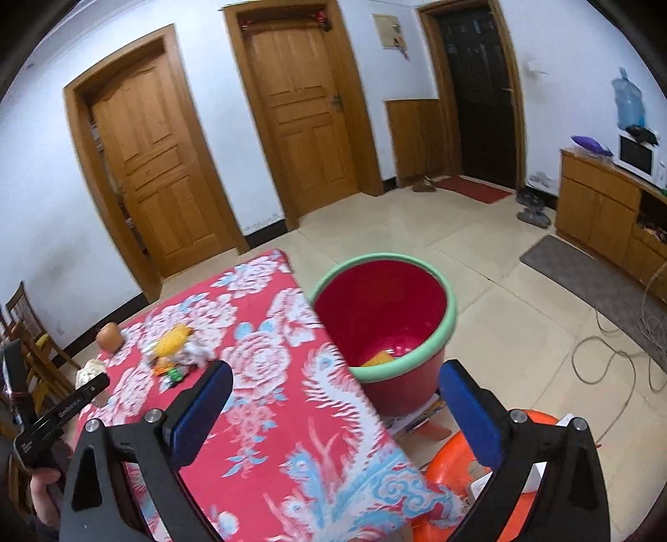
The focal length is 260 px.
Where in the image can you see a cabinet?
(605, 209)

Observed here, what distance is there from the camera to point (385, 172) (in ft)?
7.245

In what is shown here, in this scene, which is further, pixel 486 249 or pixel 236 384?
pixel 486 249

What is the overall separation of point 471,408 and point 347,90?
95.66 inches

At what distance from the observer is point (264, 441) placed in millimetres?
231

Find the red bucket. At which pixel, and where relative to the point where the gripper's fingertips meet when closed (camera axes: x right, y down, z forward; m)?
(448, 321), offset (0.147, 0.005, 0.178)

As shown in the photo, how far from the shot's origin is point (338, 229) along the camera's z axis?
6.132 feet

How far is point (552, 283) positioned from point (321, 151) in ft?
6.727

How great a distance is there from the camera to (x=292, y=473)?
19.8cm

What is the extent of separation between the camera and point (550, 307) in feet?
2.770

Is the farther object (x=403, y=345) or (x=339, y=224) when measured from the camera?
(x=339, y=224)

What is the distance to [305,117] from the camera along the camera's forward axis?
6.007 ft

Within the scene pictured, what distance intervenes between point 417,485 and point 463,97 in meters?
2.952

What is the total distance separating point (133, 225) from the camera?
5.604 feet

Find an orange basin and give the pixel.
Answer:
[455, 467]

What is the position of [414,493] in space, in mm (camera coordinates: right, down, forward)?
(69, 175, 161)

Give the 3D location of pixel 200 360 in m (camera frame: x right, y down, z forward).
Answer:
(-0.189, 0.100, 0.319)

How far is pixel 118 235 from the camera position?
1373 millimetres

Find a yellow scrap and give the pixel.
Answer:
(379,359)

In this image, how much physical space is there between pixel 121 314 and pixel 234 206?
1.363 metres
